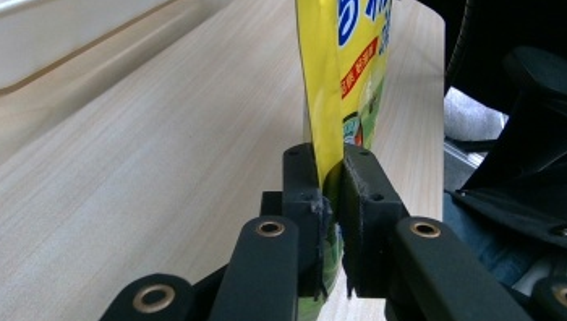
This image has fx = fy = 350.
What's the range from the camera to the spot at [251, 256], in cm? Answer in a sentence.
The spot at [251, 256] has a depth from the camera of 6.4cm.

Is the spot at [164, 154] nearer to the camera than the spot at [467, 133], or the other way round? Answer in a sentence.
Comparing the spot at [467, 133] with the spot at [164, 154], the nearer to the camera is the spot at [164, 154].

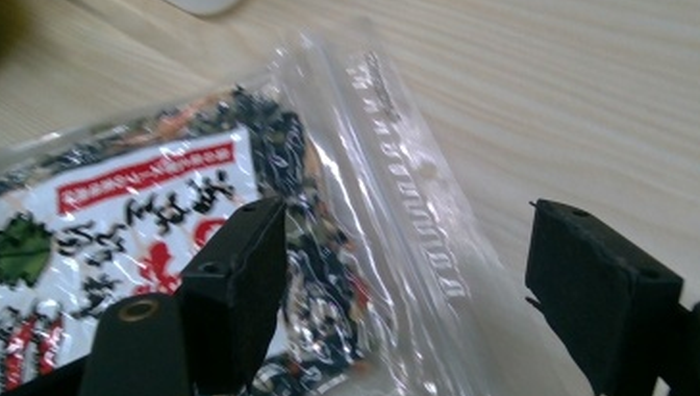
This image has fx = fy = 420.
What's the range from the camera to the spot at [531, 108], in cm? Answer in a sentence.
The spot at [531, 108] has a depth from the camera of 18.6cm.

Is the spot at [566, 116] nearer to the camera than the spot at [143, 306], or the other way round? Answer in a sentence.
Comparing the spot at [143, 306] with the spot at [566, 116], the nearer to the camera is the spot at [143, 306].

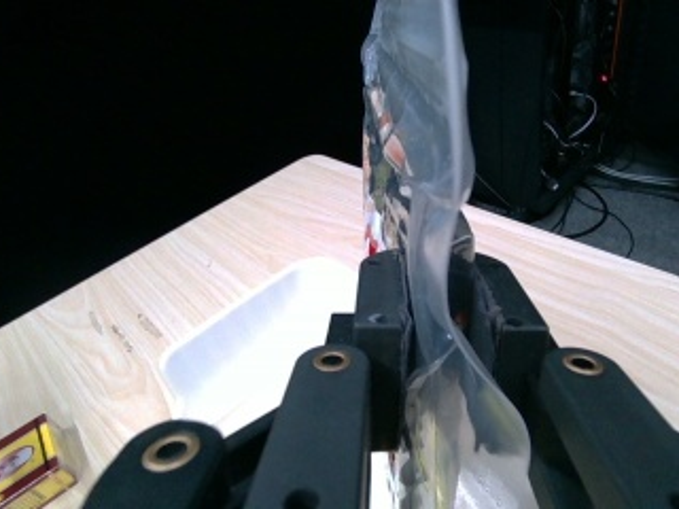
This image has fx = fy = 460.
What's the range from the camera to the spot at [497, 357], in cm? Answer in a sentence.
The spot at [497, 357] has a depth from the camera of 7.4cm.

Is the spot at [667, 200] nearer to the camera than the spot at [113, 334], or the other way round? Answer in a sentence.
Comparing the spot at [113, 334] with the spot at [667, 200], the nearer to the camera is the spot at [113, 334].

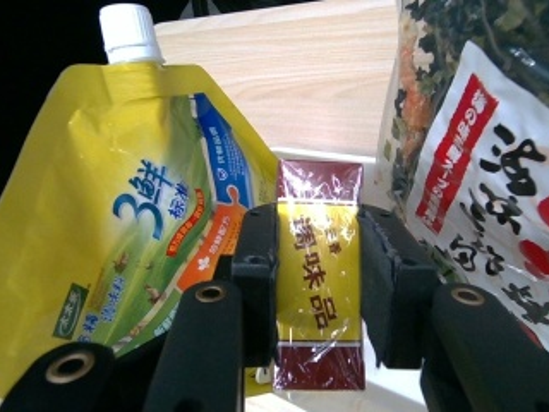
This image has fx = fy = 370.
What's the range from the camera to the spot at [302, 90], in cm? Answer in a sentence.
The spot at [302, 90] has a depth from the camera of 35.4cm.

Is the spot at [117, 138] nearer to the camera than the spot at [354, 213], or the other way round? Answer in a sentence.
Comparing the spot at [354, 213] with the spot at [117, 138], the nearer to the camera is the spot at [354, 213].

